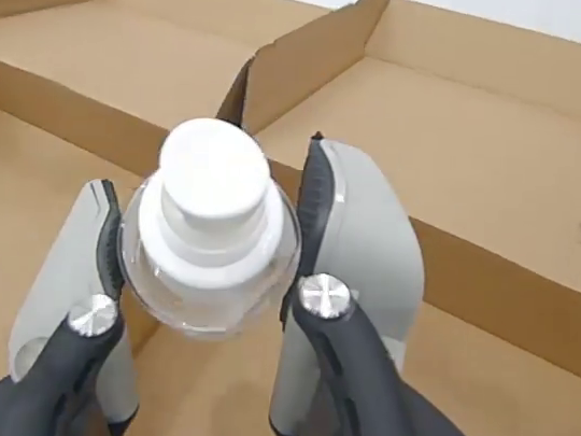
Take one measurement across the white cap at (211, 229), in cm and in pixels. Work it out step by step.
True span ≈ 3.2 cm
Edge pixels: (211, 118), (211, 291)
Apparent span = 291 - 118 = 173 px
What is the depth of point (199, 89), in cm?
38.8
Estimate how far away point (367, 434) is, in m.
0.07
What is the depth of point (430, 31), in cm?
43.8
